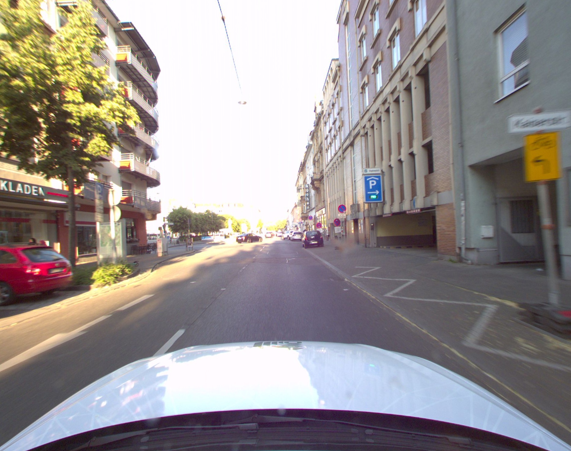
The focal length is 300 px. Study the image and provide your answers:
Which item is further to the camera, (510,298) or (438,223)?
(438,223)

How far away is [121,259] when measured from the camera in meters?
12.6

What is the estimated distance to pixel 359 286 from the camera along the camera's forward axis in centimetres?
829

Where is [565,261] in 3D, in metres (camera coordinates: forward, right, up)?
(6.72, 6.08, -0.78)

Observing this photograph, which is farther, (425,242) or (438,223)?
(425,242)

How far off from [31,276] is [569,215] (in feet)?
41.1

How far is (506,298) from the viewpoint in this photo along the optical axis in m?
5.64

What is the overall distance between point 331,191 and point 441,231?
24339 mm

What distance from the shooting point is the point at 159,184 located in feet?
97.7

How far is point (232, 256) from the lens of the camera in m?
19.2

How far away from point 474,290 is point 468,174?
4.79 metres

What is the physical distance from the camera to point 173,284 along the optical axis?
9.09 meters

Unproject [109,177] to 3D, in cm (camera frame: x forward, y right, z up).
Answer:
(2160, -1319, 354)

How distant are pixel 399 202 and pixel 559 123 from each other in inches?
458

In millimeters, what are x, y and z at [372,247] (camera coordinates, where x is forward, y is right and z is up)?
(20842, 5965, -1541)

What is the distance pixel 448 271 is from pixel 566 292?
340 cm

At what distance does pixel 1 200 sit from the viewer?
11394 millimetres

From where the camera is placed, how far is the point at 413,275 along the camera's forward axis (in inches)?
358

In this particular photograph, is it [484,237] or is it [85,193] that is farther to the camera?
[85,193]

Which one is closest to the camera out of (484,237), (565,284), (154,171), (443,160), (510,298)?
(510,298)

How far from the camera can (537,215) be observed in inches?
384

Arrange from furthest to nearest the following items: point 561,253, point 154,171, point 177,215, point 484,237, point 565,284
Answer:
point 177,215
point 154,171
point 484,237
point 561,253
point 565,284

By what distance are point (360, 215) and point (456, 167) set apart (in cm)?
1283
